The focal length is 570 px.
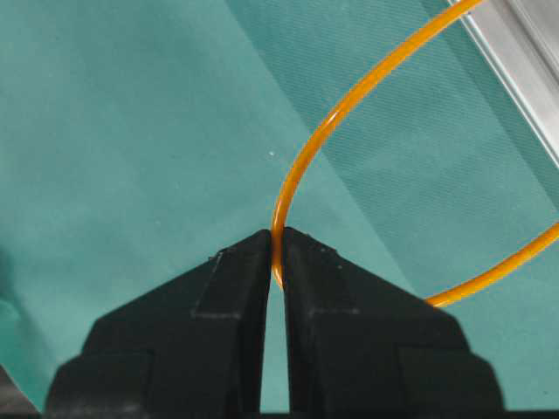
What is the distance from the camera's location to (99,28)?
0.961 feet

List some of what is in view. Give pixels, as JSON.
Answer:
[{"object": "orange rubber", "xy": [349, 105]}]

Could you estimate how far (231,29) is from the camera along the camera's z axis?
277 mm

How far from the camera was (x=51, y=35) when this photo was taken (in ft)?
0.985

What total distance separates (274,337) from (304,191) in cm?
8.7

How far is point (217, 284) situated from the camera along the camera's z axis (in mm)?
99

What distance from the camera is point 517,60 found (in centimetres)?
22.9

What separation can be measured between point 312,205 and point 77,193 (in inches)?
5.37

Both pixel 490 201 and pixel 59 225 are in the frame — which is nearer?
pixel 490 201

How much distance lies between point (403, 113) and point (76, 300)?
0.726 feet

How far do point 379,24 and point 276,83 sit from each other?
0.056m

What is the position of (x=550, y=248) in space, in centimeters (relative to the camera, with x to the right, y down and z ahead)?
(13.3, 1.5, 27.3)

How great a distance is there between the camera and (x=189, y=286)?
0.320 feet

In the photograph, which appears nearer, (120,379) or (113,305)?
(120,379)

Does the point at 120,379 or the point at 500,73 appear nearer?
the point at 120,379

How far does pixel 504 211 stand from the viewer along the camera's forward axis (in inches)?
10.73

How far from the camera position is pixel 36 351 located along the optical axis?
36.1cm

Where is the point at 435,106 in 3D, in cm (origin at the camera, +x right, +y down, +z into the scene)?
(7.5, -5.3, 26.6)
